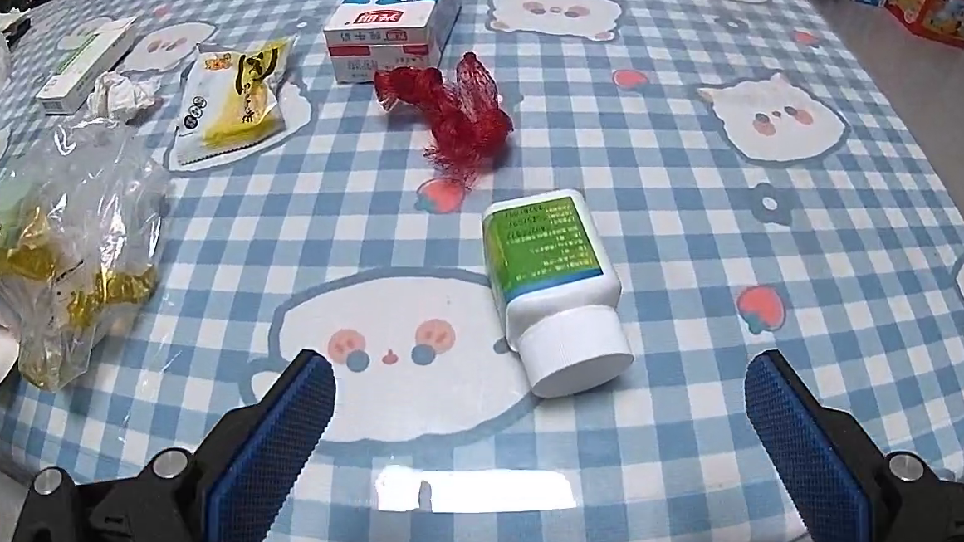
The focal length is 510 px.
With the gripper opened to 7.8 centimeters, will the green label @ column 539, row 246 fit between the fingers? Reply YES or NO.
YES
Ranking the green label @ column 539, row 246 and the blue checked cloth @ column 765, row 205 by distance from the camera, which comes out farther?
the blue checked cloth
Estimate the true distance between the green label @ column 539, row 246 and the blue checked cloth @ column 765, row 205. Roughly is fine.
about 14 centimeters
